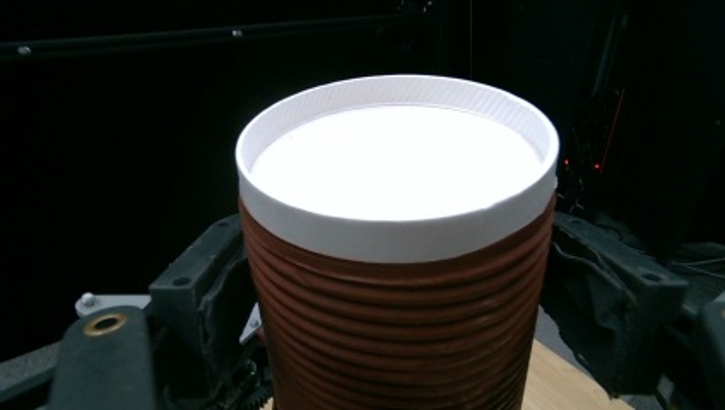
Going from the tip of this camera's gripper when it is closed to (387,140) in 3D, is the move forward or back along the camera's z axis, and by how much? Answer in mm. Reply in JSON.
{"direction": "back", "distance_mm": 29}

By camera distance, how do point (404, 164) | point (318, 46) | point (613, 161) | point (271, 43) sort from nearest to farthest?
point (404, 164) → point (271, 43) → point (318, 46) → point (613, 161)

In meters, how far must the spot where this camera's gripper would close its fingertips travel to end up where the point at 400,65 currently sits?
1.42

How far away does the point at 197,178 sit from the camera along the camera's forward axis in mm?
1136

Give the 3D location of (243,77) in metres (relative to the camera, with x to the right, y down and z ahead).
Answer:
(-0.353, -0.380, 1.109)

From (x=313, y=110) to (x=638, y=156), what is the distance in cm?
202.3

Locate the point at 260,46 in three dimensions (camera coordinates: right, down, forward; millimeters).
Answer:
(-301, -470, 1103)

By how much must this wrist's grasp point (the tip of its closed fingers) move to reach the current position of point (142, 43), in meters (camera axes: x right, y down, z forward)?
(-0.563, -0.415, 0.821)

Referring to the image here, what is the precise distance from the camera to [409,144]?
0.08 metres

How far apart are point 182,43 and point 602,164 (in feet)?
6.25

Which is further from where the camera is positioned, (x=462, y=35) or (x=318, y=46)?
(x=462, y=35)

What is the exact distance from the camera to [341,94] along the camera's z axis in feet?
0.31

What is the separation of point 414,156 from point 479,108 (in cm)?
2.5

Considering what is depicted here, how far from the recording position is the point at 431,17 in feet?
4.48

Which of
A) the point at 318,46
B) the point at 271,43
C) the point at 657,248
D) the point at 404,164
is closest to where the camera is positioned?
the point at 404,164

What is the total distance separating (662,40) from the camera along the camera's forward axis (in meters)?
1.49

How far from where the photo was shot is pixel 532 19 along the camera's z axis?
1.34 metres

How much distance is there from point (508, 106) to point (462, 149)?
0.02 meters

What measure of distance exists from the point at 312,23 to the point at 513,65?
802mm

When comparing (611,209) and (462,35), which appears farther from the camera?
(611,209)

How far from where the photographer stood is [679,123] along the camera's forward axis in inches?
55.84

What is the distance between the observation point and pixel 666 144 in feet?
4.91

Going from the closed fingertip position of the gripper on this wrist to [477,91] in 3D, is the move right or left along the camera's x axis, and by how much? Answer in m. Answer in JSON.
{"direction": "right", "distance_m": 0.019}

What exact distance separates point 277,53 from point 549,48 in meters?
0.96

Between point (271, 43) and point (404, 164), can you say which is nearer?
point (404, 164)

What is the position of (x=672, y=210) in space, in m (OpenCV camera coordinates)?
(1.242, 0.025, 1.472)

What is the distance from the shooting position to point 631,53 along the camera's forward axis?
5.339 ft
